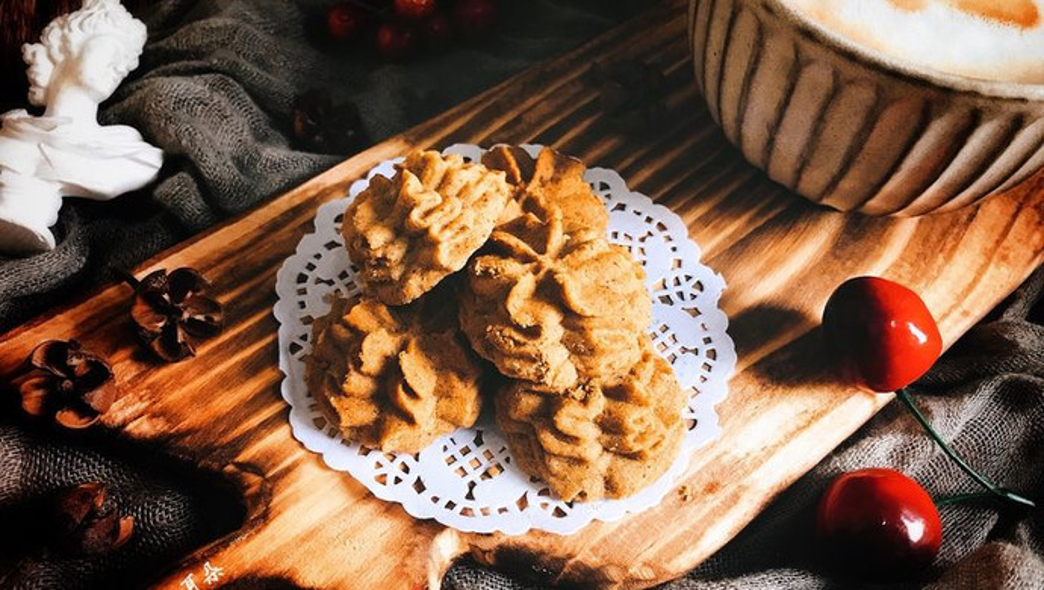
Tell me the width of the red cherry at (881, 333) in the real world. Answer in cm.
2.5
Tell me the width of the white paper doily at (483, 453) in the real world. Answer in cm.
10.7
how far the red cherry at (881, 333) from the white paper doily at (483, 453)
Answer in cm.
9.9
